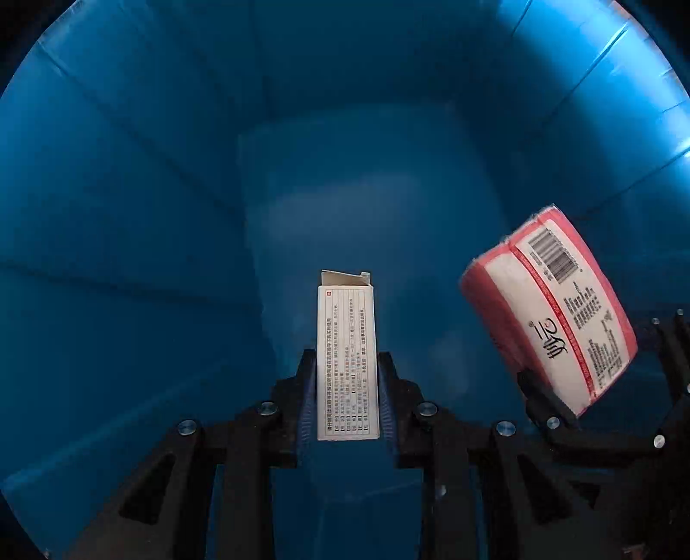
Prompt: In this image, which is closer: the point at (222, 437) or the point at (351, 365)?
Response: the point at (222, 437)

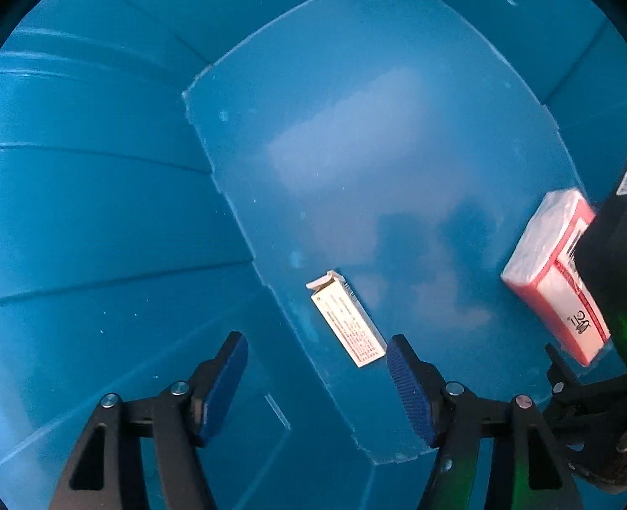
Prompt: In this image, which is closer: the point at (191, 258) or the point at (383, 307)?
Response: the point at (191, 258)

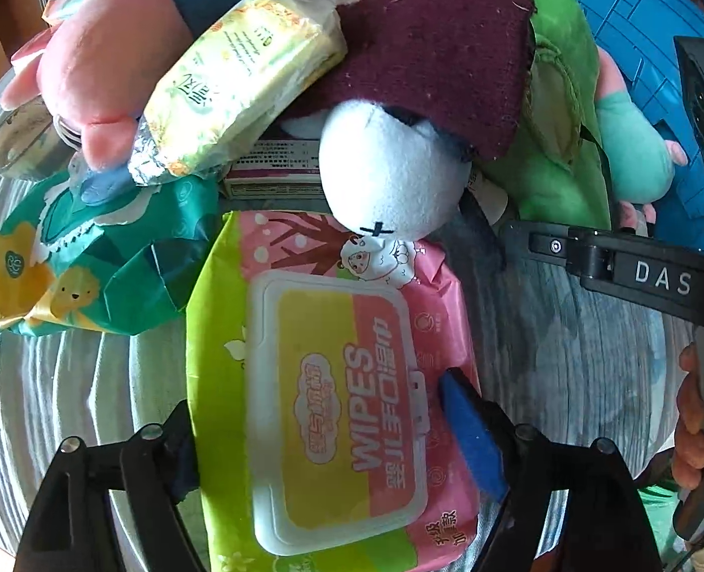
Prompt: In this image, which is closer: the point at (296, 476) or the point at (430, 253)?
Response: the point at (296, 476)

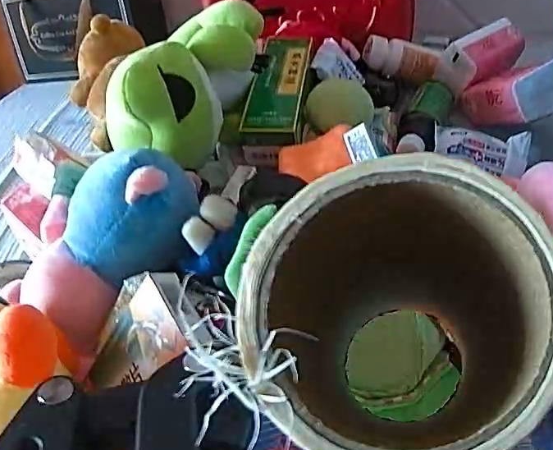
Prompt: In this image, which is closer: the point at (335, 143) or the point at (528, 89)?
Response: the point at (335, 143)

